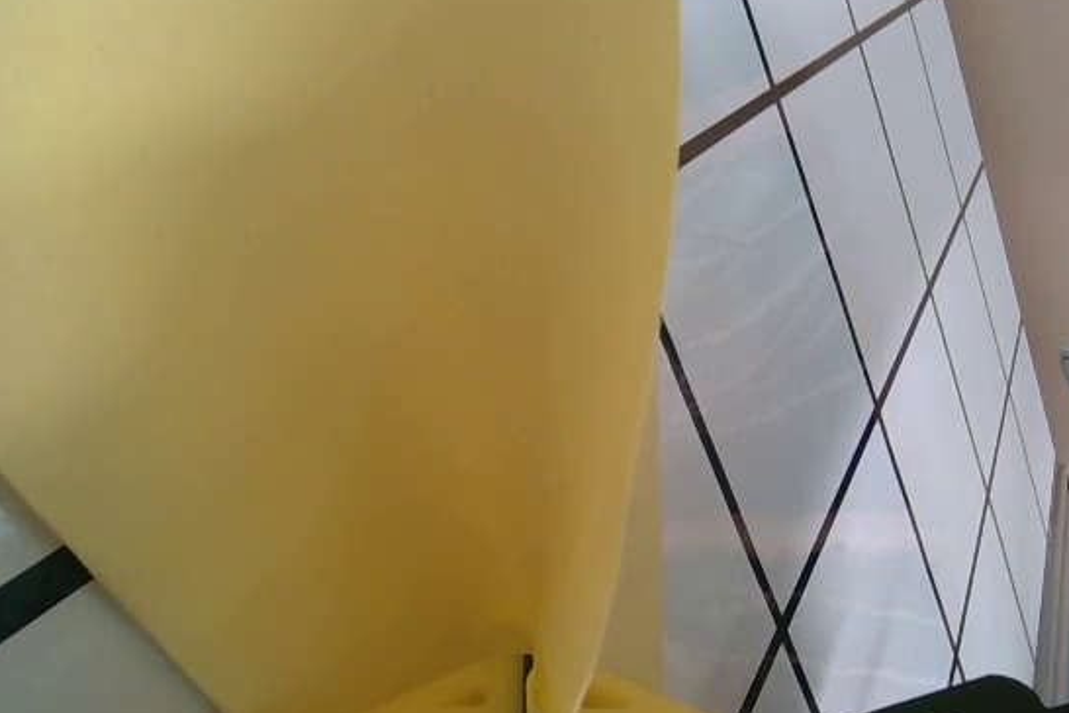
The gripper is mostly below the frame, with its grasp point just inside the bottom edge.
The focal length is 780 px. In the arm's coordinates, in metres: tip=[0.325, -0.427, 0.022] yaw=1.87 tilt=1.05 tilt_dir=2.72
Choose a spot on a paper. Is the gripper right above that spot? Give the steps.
Paper: pixel (292, 294)
Going straight down, the gripper lands at: (476, 692)
Gap right in the image ≈ -0.032 m
Gap up in the image ≈ 0.045 m
Image right, in the arm's axes = (cos(yaw), sin(yaw)) = (cos(1.87), sin(1.87)) = (-0.295, 0.956)
Image up, in the arm's axes = (-sin(yaw), cos(yaw)) = (-0.956, -0.295)
Move = gap right × image right + gap up × image up = -0.032 × (-0.295, 0.956) + 0.045 × (-0.956, -0.295) = (-0.034, -0.044) m
New position = tip + move = (0.325, -0.427) + (-0.034, -0.044) = (0.291, -0.471) m
Length of the move = √((-0.034)² + (-0.044)²) = 0.056 m
Lined up (within 0.02 m)? 0.056 ≥ 0.02, so no
